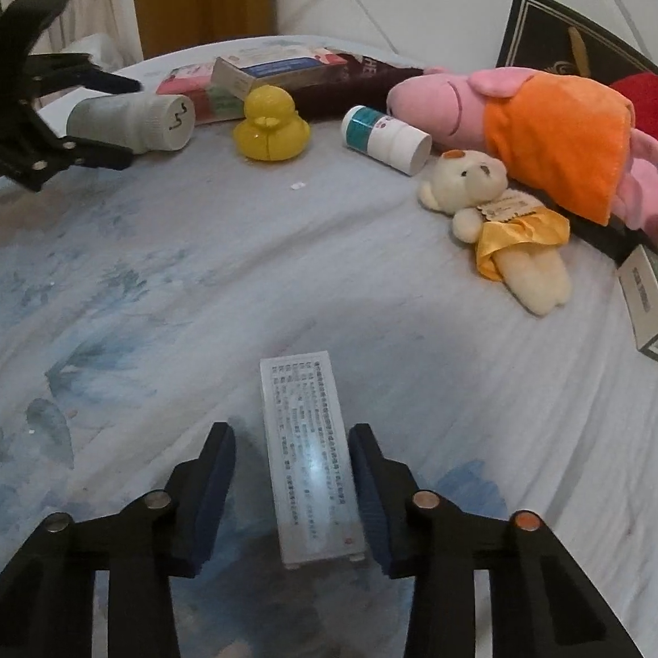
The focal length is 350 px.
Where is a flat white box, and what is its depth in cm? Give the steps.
Location: (308, 458)
Opposite edges: (268, 465), (349, 454)
Size in pixels = √((349 − 268)² + (465 − 454)²) = 82 px
Actual size ≈ 2.6 cm
Depth = focal length × actual size ÷ size in pixels = 350 × 2.6 ÷ 82 = 11.1 cm
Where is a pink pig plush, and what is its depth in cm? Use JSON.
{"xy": [526, 118], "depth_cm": 14.3}
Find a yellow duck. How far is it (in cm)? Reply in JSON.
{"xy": [271, 123], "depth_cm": 18.6}
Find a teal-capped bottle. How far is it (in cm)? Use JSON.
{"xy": [384, 134], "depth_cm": 19.3}
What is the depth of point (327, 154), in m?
0.222
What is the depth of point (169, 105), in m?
0.193
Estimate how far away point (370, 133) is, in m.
0.198
